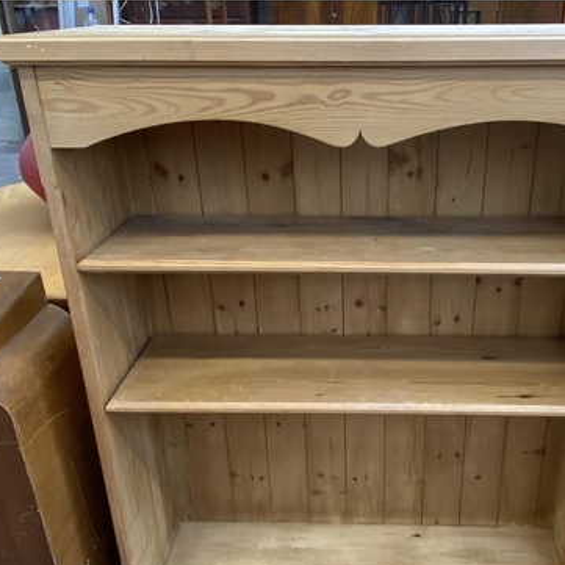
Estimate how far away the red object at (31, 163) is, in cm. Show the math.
Edges: (28, 134), (45, 202)
Actual size ≈ 19.5 cm
Size in pixels = √((45 - 28)² + (202 - 134)²) = 70 px
Focal length ≈ 670 px
Depth = focal length × actual size / size in pixels = 670 × 19.5 / 70 = 186.6 cm
